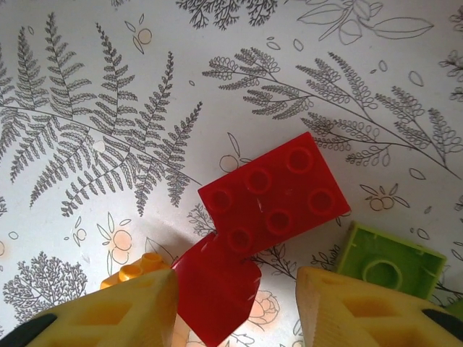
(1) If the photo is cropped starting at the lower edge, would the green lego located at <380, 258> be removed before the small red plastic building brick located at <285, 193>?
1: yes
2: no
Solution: 1
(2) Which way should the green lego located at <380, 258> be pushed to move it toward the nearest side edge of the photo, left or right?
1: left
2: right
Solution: 2
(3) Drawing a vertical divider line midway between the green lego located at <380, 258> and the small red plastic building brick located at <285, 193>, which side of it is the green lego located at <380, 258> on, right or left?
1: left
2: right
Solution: 2
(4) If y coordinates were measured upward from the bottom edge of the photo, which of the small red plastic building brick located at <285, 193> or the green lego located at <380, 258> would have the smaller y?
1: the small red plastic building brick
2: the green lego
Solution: 2
